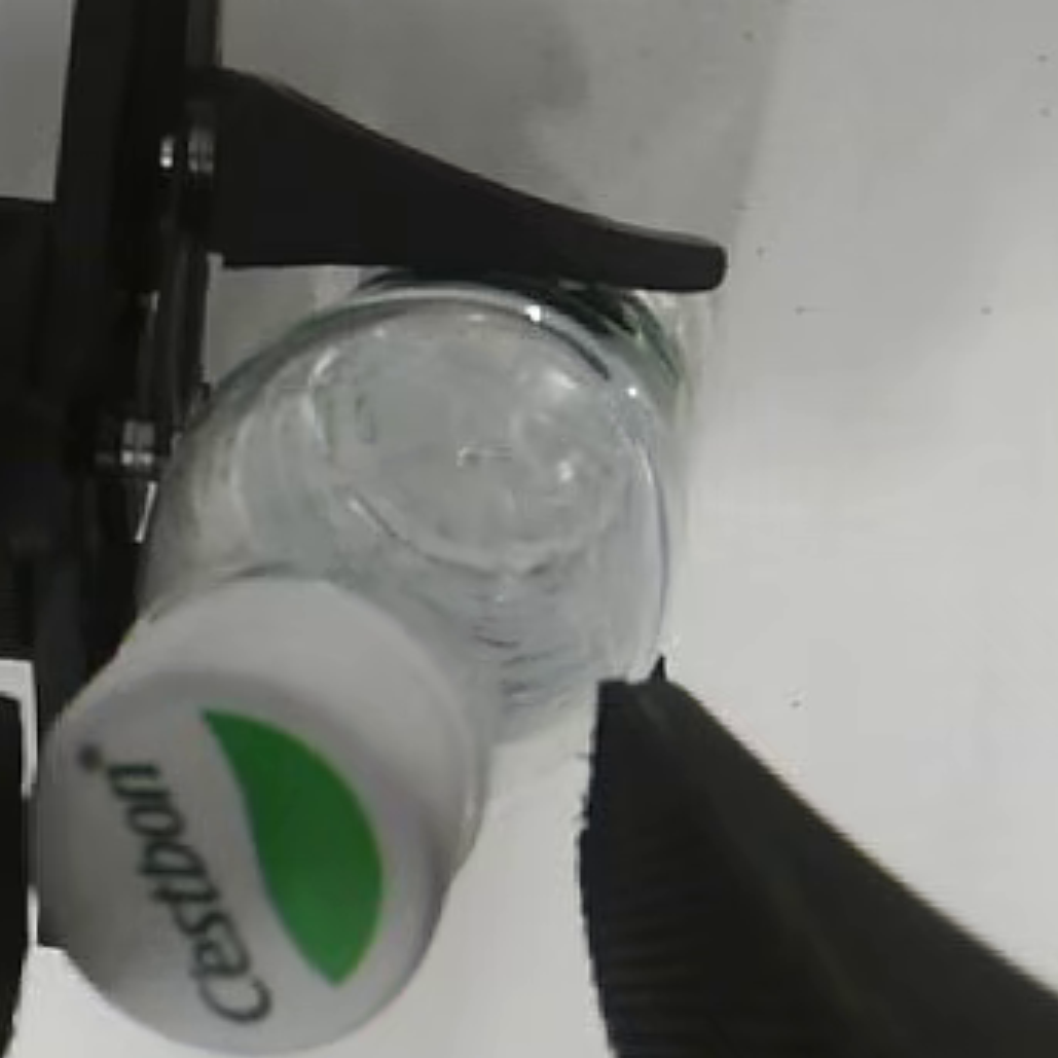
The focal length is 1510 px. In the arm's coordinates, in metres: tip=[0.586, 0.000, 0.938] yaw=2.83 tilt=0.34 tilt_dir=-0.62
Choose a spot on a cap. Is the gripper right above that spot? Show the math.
Cap: pixel (257, 855)
Spot straight below the gripper: (307, 796)
Gap right in the picture: about 0.002 m
Gap up in the picture: about 0.006 m, after correcting for the viewing angle (in raw pixels, the point is below the landing spot)
Picture right, in the arm's axes = (cos(yaw), sin(yaw)) = (cos(2.83), sin(2.83)) = (-0.952, 0.307)
Picture up, in the arm's axes = (-sin(yaw), cos(yaw)) = (-0.307, -0.952)
Move = gap right * picture right + gap up * picture up = 0.002 * (-0.952, 0.307) + 0.006 * (-0.307, -0.952) = (-0.004, -0.005) m
New position = tip + move = (0.586, 0.000) + (-0.004, -0.005) = (0.582, -0.005) m
Length of the move = sqrt((-0.004)^2 + (-0.005)^2) = 0.006 m
Lined up (within 0.02 m)? 0.006 < 0.02, so yes
